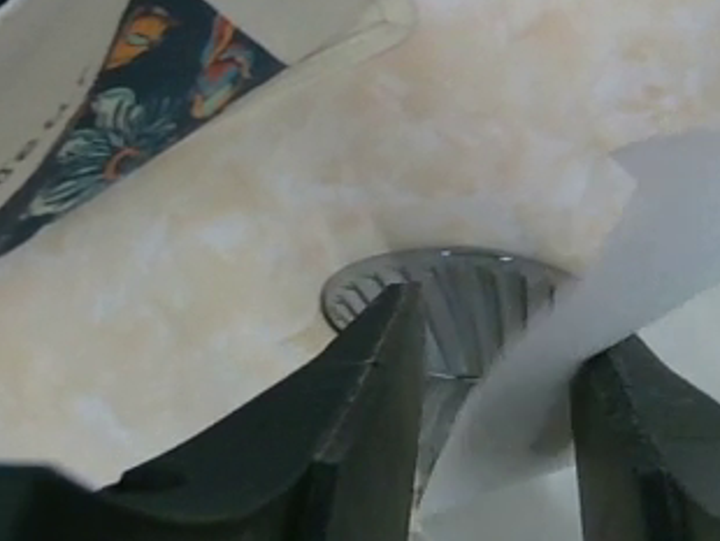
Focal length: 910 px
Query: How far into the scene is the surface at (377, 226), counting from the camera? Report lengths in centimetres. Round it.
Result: About 38 cm from the camera.
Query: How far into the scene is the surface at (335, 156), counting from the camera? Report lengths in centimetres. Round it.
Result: About 39 cm from the camera.
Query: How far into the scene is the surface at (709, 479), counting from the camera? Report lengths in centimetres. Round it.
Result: About 7 cm from the camera.
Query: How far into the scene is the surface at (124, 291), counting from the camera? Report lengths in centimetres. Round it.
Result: About 40 cm from the camera.
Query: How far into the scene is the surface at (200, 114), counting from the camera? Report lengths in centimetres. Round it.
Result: About 34 cm from the camera.
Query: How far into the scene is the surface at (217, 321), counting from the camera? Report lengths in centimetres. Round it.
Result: About 39 cm from the camera.
